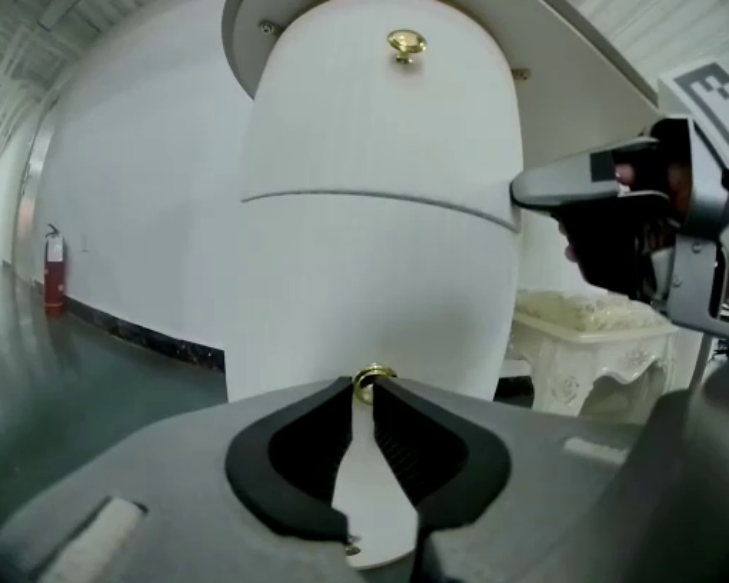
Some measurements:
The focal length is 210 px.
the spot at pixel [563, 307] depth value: 20.3 cm
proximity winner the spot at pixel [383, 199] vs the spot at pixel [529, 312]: The spot at pixel [383, 199]
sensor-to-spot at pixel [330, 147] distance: 11.2 cm
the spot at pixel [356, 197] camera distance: 11.4 cm
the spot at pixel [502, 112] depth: 12.5 cm
